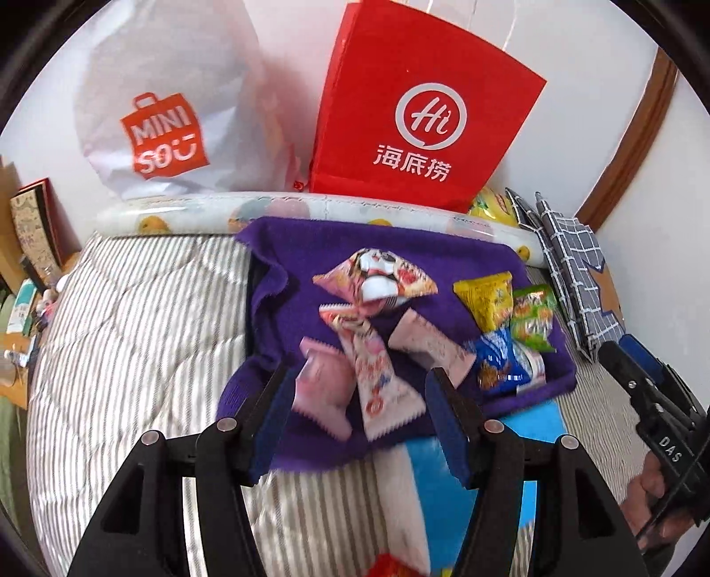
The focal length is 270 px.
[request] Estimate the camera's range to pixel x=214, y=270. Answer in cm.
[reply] 23.9cm from the camera.
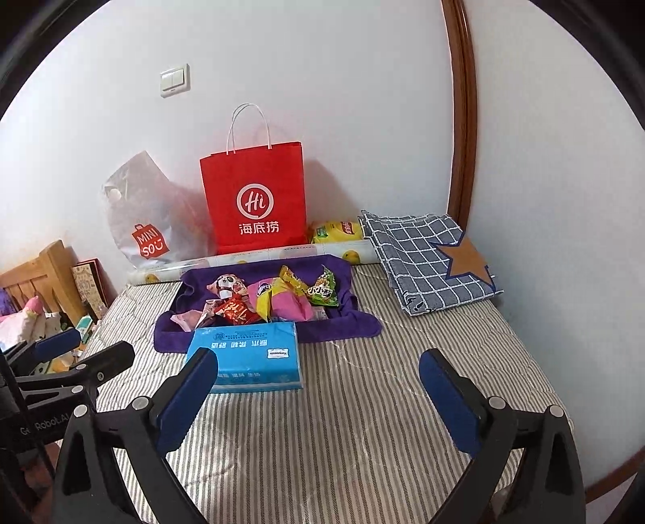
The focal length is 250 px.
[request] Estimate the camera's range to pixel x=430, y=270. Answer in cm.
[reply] 49.3cm from the camera.
